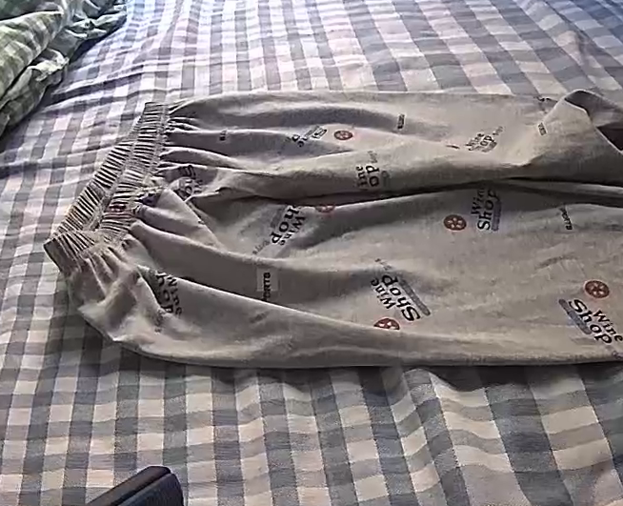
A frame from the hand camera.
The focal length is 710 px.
<question>Is it more than 20cm from the camera to the bed at pixel (x=308, y=501)?</question>
<answer>Yes.</answer>
<question>Is it more than 20cm from the camera to the spot at pixel (x=456, y=394)?</question>
<answer>Yes.</answer>
<question>Is it more than 60cm from the camera to the spot at pixel (x=612, y=413)?</question>
<answer>No.</answer>
<question>Is it more than 60cm from the camera to the spot at pixel (x=383, y=414)?</question>
<answer>No.</answer>
